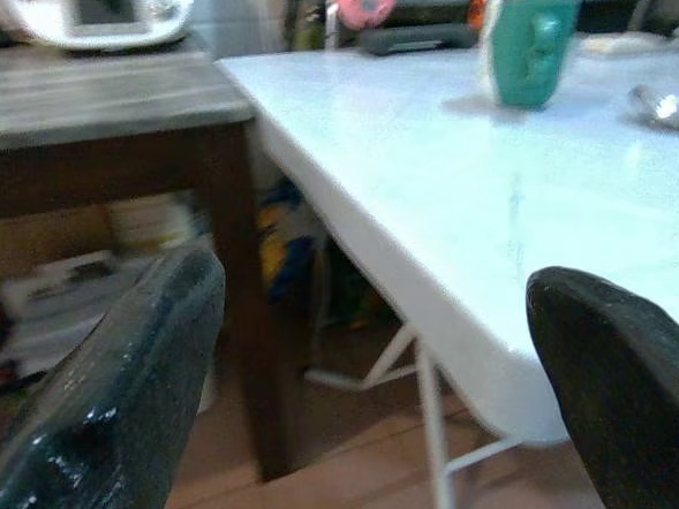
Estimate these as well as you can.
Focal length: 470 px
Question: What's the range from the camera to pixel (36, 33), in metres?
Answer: ~0.726 metres

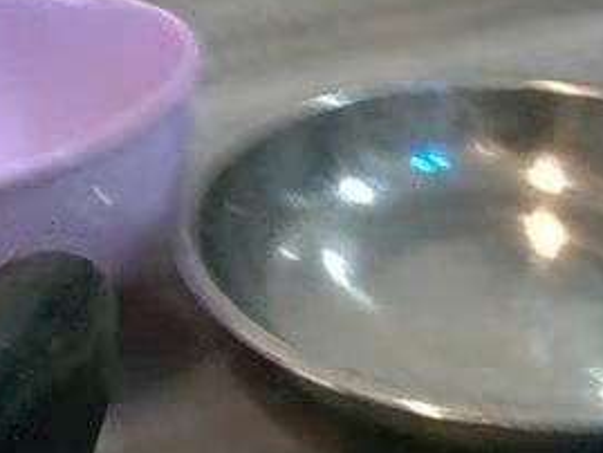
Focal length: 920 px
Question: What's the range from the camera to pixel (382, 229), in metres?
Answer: ~0.234 metres

